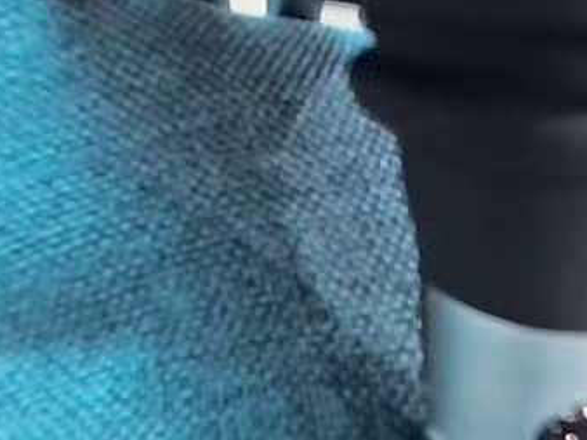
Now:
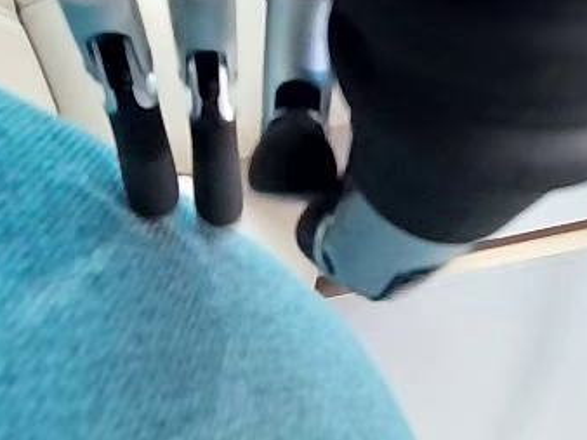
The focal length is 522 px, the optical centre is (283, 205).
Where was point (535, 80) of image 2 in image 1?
on the gripper
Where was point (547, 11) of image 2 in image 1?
on the gripper
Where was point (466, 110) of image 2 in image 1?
on the gripper
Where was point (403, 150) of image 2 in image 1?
on the gripper
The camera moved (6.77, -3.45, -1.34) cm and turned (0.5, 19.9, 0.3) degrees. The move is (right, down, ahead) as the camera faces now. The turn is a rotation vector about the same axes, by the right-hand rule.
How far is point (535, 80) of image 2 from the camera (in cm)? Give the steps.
Match in image 1: it moves with the camera, so can't triangulate
Depth ≈ 5.2 cm
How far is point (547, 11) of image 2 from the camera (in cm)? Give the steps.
Match in image 1: it moves with the camera, so can't triangulate
Depth ≈ 4.5 cm
